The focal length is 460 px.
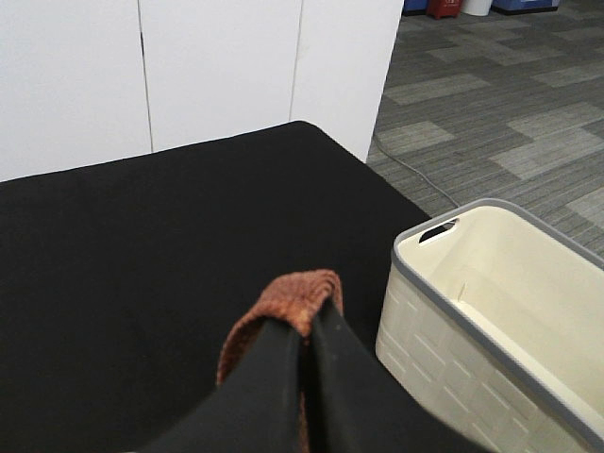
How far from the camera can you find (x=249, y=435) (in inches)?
2.45

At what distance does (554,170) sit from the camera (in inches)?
101.27

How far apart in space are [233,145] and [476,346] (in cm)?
77.6

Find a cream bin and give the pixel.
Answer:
(444, 350)

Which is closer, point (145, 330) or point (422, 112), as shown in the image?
point (145, 330)

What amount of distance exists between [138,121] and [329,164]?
44.3 centimetres

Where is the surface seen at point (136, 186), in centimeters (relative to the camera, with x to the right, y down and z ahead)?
(-34.1, -4.0, 97.2)

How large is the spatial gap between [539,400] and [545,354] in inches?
10.16

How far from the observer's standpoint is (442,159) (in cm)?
254.6

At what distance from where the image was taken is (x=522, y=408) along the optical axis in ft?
1.617

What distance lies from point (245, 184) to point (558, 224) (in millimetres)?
1783

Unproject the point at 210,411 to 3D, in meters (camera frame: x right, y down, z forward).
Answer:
(-0.013, 0.030, 0.069)

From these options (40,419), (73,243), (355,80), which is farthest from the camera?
(355,80)

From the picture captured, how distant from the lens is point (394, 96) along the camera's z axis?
3.107 meters

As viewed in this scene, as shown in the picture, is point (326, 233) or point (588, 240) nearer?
point (326, 233)

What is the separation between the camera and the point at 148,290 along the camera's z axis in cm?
76.1

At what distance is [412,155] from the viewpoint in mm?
2541

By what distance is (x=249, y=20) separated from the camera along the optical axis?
1.024 meters
